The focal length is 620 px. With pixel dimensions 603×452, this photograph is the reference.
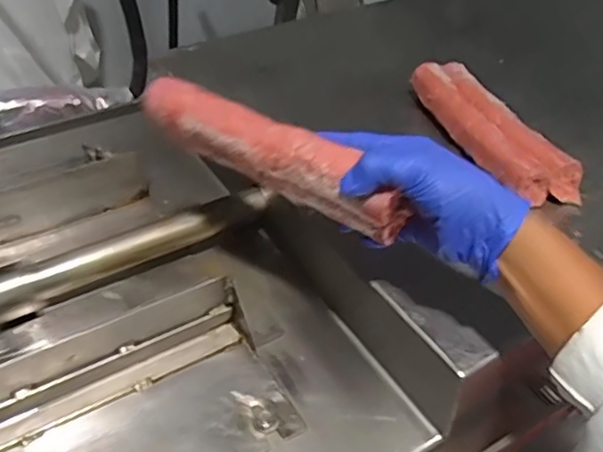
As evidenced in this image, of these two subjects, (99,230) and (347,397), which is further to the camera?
(99,230)

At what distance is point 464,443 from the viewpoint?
49.9 centimetres

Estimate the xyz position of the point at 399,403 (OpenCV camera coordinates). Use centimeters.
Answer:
(8.1, 14.8, 51.2)

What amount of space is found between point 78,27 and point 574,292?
5.507ft

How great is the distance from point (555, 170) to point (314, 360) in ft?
0.94

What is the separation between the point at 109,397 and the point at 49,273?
0.416 ft

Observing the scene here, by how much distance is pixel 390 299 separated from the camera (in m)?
0.50

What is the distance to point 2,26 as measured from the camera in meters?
1.53

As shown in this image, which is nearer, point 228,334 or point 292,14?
point 228,334

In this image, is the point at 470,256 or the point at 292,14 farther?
the point at 292,14

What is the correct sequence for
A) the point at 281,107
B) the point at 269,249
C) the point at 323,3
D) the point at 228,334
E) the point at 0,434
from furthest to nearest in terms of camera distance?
1. the point at 323,3
2. the point at 281,107
3. the point at 269,249
4. the point at 228,334
5. the point at 0,434

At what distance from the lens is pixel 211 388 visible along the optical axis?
520 mm

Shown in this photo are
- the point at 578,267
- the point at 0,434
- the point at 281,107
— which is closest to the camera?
the point at 578,267

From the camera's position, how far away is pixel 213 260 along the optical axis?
633 mm

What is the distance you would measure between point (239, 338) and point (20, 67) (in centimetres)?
138.2

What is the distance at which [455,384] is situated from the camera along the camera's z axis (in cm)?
45.8

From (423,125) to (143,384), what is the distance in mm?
405

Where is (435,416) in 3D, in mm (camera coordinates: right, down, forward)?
(107, 154, 496)

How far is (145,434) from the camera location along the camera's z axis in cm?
48.5

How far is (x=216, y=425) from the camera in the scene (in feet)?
1.62

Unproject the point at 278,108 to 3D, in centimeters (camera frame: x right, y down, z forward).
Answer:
(-3.0, -15.1, 79.0)

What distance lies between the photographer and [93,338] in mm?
510

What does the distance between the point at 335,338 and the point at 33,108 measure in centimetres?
70.5
